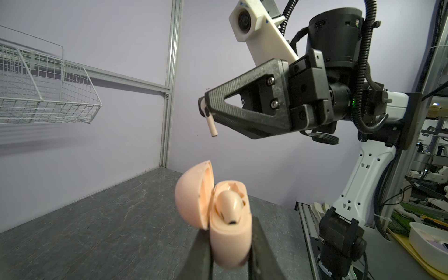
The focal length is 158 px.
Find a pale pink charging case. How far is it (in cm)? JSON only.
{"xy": [230, 237], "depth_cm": 6.6}
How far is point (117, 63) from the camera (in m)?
0.565
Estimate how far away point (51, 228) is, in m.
0.394
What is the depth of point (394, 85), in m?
0.577
